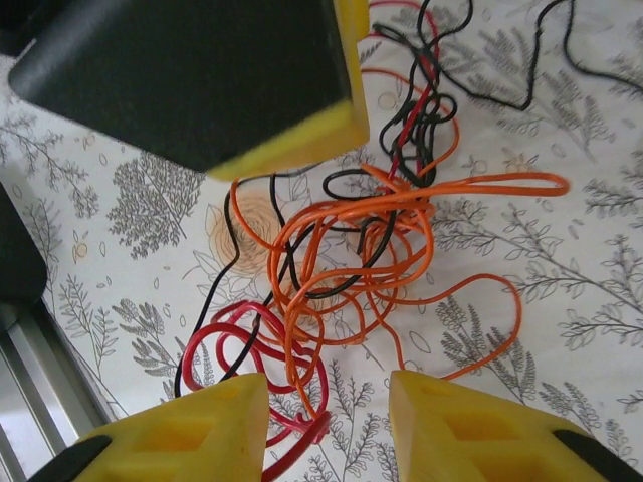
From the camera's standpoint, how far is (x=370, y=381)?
0.166 metres

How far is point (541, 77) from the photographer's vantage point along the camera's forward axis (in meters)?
0.166

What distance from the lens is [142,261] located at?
8.02 inches

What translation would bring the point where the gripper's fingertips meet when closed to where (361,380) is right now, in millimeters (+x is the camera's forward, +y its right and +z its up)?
(74, 14, -24)

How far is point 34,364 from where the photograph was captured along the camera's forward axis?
21.0cm

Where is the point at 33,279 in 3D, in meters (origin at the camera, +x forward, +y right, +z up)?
(0.210, -0.157, -0.021)

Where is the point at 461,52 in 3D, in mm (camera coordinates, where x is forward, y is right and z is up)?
(176, 62, 85)

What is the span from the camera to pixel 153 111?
0.066m

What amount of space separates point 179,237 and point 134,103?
0.470ft

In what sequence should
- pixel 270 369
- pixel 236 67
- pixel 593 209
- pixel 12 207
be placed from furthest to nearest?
pixel 12 207 → pixel 270 369 → pixel 593 209 → pixel 236 67

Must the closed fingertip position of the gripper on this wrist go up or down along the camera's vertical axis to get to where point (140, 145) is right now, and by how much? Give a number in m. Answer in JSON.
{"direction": "up", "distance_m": 0.054}

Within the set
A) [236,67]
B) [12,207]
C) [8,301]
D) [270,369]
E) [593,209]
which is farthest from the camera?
[12,207]

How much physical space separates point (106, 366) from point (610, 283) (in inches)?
9.15

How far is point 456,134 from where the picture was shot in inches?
6.67

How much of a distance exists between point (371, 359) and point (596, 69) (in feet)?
0.502

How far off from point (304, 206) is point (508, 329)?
10.2cm

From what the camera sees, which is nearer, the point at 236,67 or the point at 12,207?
the point at 236,67

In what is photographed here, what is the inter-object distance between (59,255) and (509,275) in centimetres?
23.2

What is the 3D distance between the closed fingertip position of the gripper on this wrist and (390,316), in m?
0.079

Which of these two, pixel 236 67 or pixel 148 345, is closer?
pixel 236 67

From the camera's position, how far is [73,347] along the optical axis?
8.15 inches

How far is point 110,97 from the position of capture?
0.207ft

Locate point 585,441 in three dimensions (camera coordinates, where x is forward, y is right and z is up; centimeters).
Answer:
(6.0, 4.0, -3.1)

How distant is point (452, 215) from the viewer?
0.548ft

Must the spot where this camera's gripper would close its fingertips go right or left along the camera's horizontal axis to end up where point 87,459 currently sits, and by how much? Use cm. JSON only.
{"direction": "left", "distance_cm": 3.7}

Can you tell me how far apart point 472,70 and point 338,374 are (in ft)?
0.481

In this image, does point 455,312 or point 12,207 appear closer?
point 455,312
